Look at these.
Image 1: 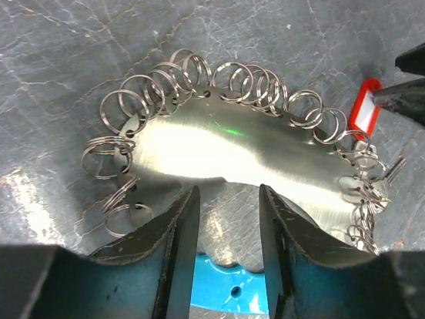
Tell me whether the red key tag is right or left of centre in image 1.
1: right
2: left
1: right
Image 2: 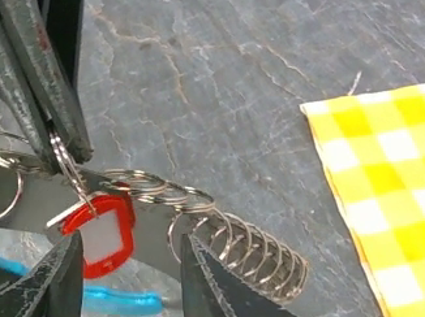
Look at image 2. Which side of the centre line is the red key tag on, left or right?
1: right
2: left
2: left
